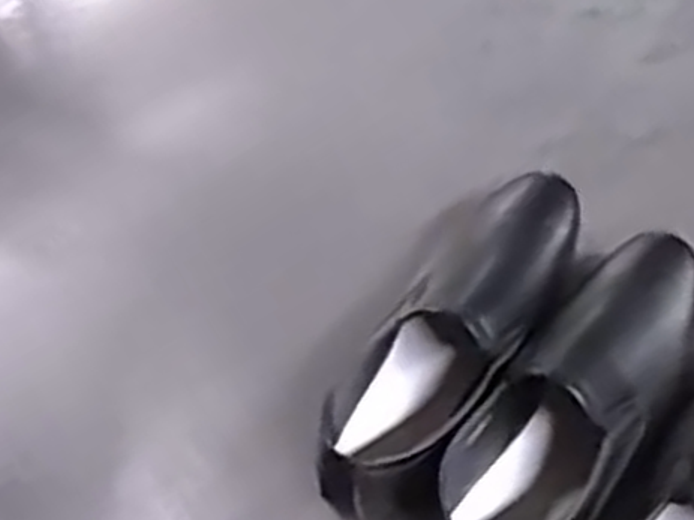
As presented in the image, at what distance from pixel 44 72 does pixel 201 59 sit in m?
0.140

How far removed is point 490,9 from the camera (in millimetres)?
1054

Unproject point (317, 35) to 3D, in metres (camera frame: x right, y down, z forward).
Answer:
(-0.027, -0.203, 1.005)

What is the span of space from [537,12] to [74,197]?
1.510 ft

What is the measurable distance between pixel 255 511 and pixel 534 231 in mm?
279

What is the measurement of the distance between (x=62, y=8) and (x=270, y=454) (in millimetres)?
495

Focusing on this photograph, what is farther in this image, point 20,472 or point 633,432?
point 20,472

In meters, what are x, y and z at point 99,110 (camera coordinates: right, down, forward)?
(-0.217, -0.131, 0.969)

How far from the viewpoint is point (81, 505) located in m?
0.768

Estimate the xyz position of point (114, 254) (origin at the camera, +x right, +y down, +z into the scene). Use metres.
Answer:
(-0.189, -0.005, 0.905)

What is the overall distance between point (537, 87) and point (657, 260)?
0.238 metres

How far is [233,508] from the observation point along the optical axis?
753 mm

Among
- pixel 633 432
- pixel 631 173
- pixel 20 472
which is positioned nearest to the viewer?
pixel 633 432

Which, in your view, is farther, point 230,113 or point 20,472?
point 230,113

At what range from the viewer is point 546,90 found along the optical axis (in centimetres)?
97.2

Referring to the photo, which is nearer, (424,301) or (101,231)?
(424,301)

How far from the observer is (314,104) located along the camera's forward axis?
97.0cm

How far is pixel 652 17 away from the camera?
1003 mm

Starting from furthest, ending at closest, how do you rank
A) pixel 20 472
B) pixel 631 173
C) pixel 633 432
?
pixel 631 173 → pixel 20 472 → pixel 633 432

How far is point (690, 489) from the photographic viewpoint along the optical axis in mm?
663

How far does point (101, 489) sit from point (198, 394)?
96 millimetres

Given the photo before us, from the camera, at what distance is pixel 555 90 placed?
970 millimetres

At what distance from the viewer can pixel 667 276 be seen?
79.4 cm
